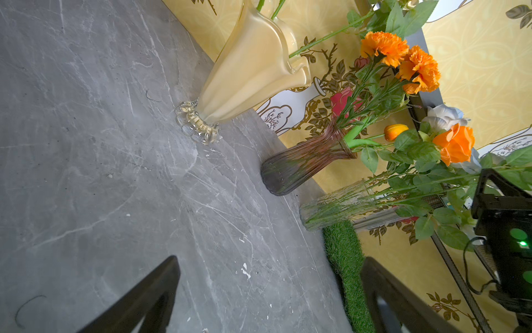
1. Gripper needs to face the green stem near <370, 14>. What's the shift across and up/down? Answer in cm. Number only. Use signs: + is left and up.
(-18.9, +15.9)
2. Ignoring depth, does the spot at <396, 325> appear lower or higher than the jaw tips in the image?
lower
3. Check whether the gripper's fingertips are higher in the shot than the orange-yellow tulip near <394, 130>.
no
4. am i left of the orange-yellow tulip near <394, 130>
yes
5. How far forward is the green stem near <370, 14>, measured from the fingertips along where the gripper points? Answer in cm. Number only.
35.5
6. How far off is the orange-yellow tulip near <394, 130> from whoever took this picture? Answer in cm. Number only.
39.0
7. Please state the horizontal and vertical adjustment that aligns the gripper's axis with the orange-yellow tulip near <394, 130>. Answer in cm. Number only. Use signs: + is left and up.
(-26.6, -3.3)
